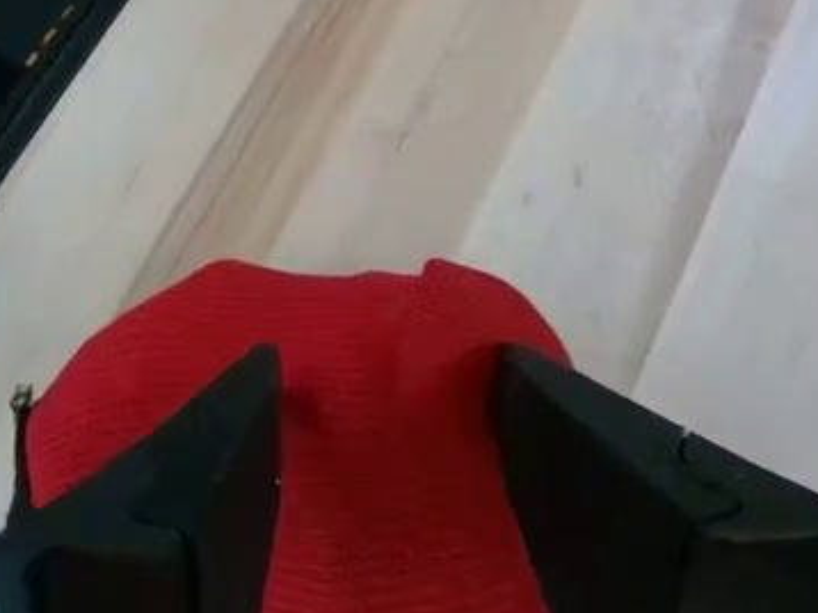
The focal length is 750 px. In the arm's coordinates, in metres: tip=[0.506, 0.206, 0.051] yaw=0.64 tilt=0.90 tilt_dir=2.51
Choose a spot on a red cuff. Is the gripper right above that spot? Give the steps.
Red cuff: pixel (371, 449)
Going straight down, the gripper lands at: (403, 383)
Offset right in the picture ~ -0.005 m
Offset up in the picture ~ -0.009 m
Picture right, in the arm's axes = (cos(yaw), sin(yaw)) = (cos(0.64), sin(0.64)) = (0.802, 0.597)
Picture up, in the arm's axes = (-sin(yaw), cos(yaw)) = (-0.597, 0.802)
Move = offset right * picture right + offset up * picture up = -0.005 * (0.802, 0.597) + (-0.009) * (-0.597, 0.802) = (0.001, -0.010) m
Goal = tip + move = (0.506, 0.206) + (0.001, -0.010) = (0.507, 0.196) m
Distance to move = sqrt(0.001**2 + (-0.010)**2) = 0.010 m
Lined up (within 0.02 m)? 0.010 < 0.02, so yes
